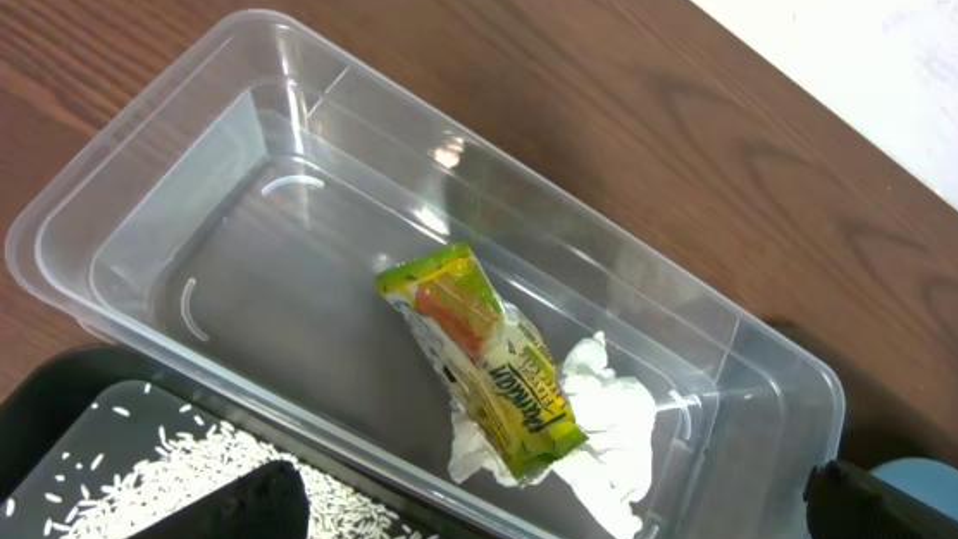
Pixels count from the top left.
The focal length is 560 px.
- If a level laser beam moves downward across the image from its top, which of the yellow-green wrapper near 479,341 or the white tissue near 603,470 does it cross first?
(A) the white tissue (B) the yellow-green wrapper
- B
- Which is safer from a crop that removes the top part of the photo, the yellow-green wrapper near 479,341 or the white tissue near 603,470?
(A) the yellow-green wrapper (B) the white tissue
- B
